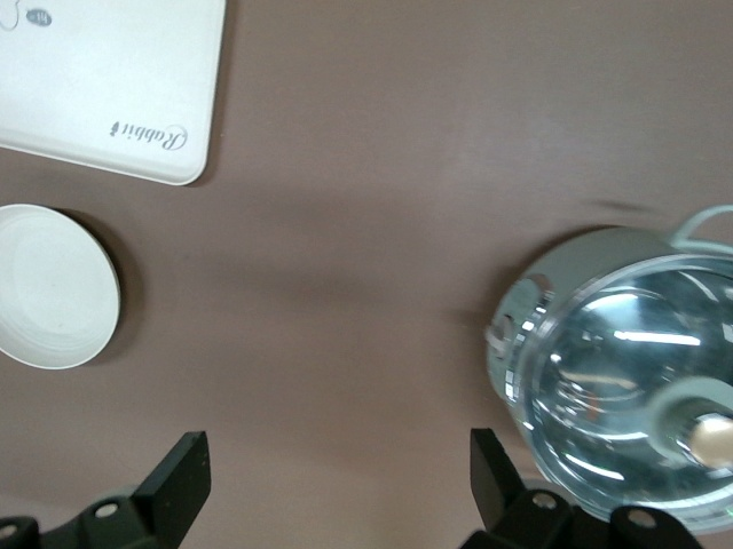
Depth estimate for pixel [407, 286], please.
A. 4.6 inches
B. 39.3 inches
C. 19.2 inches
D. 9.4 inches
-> C. 19.2 inches
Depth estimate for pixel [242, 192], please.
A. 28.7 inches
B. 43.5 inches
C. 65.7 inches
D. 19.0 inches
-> D. 19.0 inches
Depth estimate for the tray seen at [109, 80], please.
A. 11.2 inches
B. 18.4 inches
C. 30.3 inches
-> B. 18.4 inches
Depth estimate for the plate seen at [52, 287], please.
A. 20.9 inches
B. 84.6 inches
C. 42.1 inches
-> A. 20.9 inches
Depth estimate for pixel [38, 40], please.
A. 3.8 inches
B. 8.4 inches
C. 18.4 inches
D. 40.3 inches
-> C. 18.4 inches
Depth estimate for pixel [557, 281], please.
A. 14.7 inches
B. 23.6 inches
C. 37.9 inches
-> A. 14.7 inches
